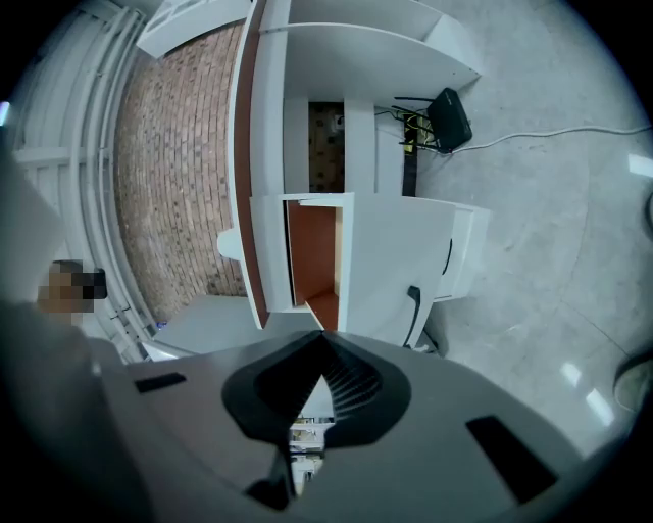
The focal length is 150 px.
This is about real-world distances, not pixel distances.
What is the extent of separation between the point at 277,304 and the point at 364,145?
0.75 metres

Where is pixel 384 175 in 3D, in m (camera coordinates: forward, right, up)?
(0.712, 0.312, 0.425)

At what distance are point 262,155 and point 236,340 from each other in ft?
2.46

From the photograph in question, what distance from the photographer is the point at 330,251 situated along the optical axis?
0.42 metres

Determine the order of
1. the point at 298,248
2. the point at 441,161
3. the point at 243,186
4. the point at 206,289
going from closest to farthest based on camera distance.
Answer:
1. the point at 243,186
2. the point at 298,248
3. the point at 441,161
4. the point at 206,289

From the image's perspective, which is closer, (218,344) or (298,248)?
(298,248)

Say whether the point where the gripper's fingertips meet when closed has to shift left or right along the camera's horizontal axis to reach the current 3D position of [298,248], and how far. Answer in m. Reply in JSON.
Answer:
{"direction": "left", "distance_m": 0.056}

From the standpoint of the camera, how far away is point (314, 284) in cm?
43.4

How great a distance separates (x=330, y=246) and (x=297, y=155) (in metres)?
0.51

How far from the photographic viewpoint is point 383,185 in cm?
73.2

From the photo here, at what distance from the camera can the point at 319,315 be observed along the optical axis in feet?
1.25

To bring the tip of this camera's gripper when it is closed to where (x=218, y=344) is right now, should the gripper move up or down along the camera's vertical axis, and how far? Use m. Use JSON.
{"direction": "down", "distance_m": 0.354}

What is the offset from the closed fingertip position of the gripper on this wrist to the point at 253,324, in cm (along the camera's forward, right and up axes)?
(62.3, -36.2, -29.9)

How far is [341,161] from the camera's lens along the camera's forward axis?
74.1 cm

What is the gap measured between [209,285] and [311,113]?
1.31m

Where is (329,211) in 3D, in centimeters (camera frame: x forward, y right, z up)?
(38.3, 1.3, 11.6)

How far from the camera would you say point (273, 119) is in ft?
0.87

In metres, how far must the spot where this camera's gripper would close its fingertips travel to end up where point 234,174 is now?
0.30

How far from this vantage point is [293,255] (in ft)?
1.24

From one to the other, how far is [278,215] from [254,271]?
14.5cm

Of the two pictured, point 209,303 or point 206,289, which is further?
point 206,289

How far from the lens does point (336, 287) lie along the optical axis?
1.517 feet

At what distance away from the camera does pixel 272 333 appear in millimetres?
681

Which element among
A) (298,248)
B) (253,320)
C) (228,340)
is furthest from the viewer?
(253,320)

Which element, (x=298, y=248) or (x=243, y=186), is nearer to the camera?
(x=243, y=186)

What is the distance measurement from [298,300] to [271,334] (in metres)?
0.40

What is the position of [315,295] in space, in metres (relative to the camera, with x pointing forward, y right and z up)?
(0.448, -0.024, -0.115)
